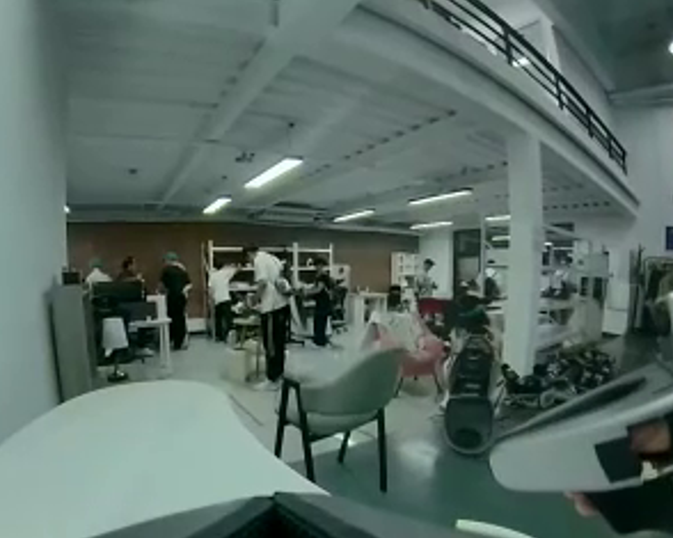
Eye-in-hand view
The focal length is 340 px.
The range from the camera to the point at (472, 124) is 3.3 meters.
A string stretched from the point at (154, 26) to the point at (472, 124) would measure 2.8 meters.
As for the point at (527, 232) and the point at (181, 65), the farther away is the point at (527, 232).
